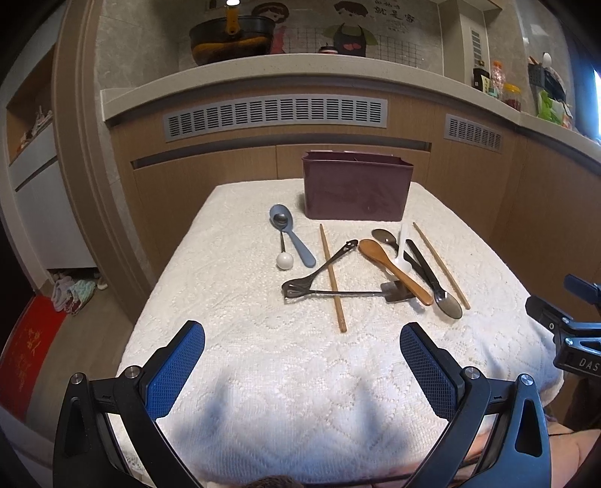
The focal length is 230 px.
In this picture, how far from the camera is point (314, 218)? (in cm) A rough figure will do. Answer in JSON.
=> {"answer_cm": 40}
Give the 3D distance separating point (395, 214) and point (477, 233). (in cm) A rough figure will do. Answer in JSON.
=> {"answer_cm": 63}
Which is the more faraway one, point (349, 187) or point (477, 233)? Answer in JSON.
=> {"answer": "point (477, 233)"}
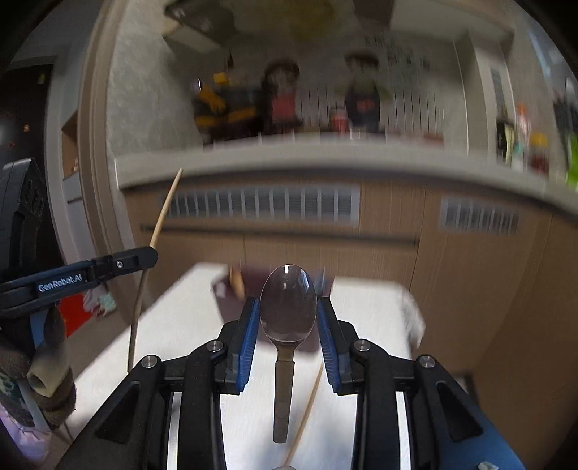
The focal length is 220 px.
In this picture, how far from the camera is point (462, 218)? (in cm) A rough figure will do. Answer in JSON.
=> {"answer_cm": 40}
Give the 3D distance separating point (168, 308) and point (202, 373). (in cm) A rough figure will do. Answer in JSON.
=> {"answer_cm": 47}
Which is the more faraway one, point (172, 388) or point (168, 308)? Answer in JSON.
=> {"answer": "point (168, 308)"}
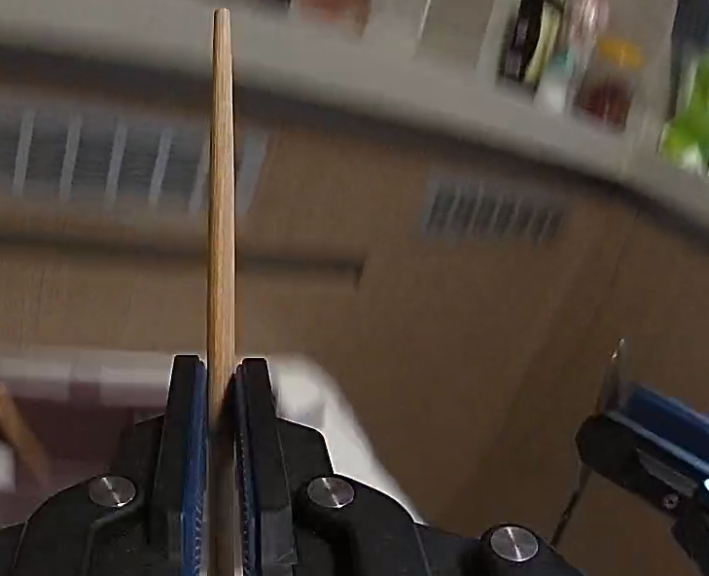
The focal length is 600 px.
In this picture, how far from the camera is point (24, 570)? (in cm) A rough figure will do. Answer in JSON.
=> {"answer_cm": 6}
Give the 3D distance separating point (3, 24) and point (515, 99). (in cm) A rough figure will do. Answer in JSON.
=> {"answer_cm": 50}
Which is the more faraway one, point (92, 424) or point (515, 99)? Answer in JSON.
=> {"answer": "point (515, 99)"}
